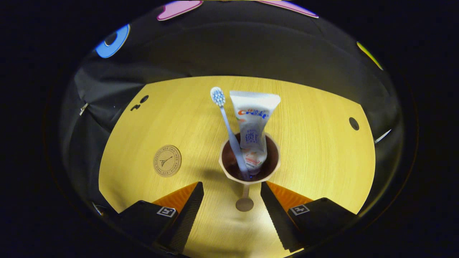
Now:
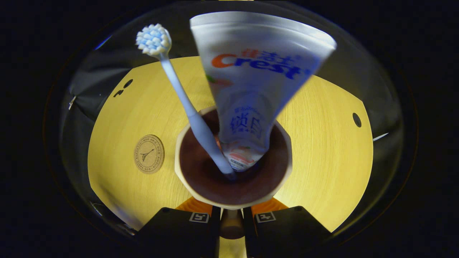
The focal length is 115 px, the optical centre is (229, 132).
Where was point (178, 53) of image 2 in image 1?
[188, 73]
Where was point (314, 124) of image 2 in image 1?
[309, 132]
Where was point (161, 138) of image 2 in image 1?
[179, 147]
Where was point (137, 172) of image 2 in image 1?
[155, 176]
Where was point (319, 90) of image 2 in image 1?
[314, 100]
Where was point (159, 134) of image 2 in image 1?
[177, 145]
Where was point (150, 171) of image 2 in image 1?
[168, 175]
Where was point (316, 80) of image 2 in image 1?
[311, 91]
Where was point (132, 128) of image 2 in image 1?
[152, 139]
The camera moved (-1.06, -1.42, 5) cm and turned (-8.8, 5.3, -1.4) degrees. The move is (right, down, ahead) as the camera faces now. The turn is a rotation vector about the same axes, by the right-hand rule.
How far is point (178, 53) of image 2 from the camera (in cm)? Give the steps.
In image 1: (188, 73)
Lens distortion: too large to triangulate
Depth by eye ≈ 27.1 cm
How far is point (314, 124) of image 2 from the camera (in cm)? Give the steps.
In image 1: (309, 132)
Lens distortion: too large to triangulate
Depth by eye ≈ 19.7 cm
